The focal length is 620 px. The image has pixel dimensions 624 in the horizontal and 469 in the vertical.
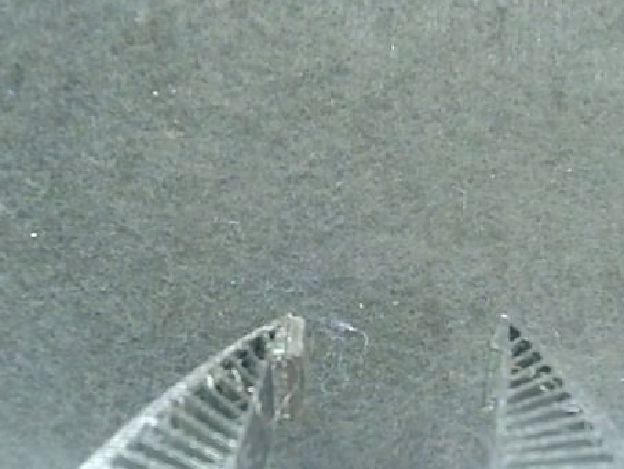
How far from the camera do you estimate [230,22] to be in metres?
0.184

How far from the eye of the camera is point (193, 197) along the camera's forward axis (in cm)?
17.8

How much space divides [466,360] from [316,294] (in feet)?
0.149

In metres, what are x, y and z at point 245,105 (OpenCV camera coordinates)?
(-0.019, -0.037, 0.183)

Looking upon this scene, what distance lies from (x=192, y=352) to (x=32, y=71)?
0.093m

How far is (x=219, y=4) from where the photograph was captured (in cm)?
18.4

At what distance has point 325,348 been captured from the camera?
0.560ft

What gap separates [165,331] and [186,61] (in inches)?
3.06

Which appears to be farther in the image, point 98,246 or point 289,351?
point 98,246

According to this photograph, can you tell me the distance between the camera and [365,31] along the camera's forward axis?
18.3 centimetres

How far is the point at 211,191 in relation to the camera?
0.178 metres

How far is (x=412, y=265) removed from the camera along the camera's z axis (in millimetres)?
174

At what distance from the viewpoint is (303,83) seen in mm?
183

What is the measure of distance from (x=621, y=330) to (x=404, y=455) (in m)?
0.070

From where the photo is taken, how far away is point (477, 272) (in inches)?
6.84

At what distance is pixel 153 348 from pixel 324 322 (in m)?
0.046

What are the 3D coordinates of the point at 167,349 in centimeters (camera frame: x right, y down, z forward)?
(-3.9, 3.1, 16.9)

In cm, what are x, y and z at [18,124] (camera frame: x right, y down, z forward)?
(-8.3, -3.1, 18.3)

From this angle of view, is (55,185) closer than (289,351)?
No

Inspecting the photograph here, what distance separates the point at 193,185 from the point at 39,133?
46 mm

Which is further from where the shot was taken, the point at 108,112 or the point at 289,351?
the point at 108,112
